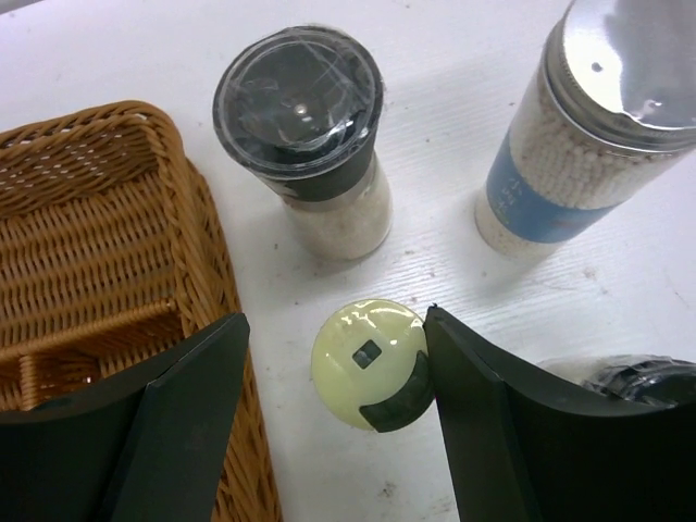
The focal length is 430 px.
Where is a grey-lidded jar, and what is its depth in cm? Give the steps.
Pixel: (298, 102)
Opposite edges: (225, 149), (374, 139)
Size in the image = sqrt((374 - 225)^2 + (149 - 139)^2) = 149 px
Real size: about 5.3 cm
Distance from the camera = focal length * real size / size in the image = 430 * 5.3 / 149 = 15.3 cm
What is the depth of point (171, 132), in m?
0.235
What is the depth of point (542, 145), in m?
0.154
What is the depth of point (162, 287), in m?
0.273
